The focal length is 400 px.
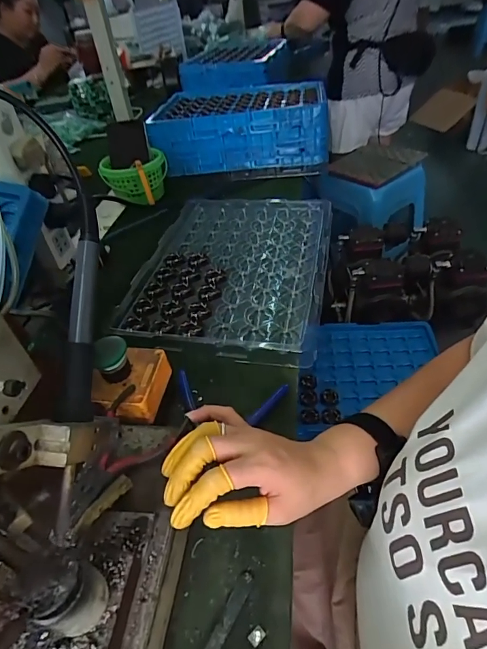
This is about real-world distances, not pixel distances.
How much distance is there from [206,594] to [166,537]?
2.35 inches

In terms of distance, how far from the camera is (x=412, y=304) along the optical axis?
1041 millimetres

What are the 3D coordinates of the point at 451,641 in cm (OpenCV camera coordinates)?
(10.8, 16.4, 20.7)

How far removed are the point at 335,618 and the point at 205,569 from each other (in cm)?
20.1

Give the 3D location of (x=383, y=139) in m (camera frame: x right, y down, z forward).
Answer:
(0.562, -0.740, 1.599)

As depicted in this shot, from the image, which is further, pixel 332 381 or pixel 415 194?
pixel 415 194

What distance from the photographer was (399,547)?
25.4 centimetres

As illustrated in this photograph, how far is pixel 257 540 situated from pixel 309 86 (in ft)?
3.123

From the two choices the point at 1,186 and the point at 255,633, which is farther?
the point at 1,186

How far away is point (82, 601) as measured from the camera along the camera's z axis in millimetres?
215

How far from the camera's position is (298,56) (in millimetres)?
1433

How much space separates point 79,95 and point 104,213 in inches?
33.06

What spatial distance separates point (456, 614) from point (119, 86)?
3.120ft

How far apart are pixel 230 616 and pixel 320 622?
254mm

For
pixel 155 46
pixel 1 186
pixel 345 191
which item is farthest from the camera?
pixel 155 46

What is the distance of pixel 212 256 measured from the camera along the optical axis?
635mm

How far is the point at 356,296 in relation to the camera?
3.097ft

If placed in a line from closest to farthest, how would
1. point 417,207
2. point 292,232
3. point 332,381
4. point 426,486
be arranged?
1. point 426,486
2. point 292,232
3. point 332,381
4. point 417,207

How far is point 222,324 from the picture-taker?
51.9cm

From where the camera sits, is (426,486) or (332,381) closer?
(426,486)

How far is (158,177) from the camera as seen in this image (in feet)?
2.645

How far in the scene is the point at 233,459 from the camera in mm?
311

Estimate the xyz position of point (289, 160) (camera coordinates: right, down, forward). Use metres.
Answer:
(0.092, -0.328, 0.800)
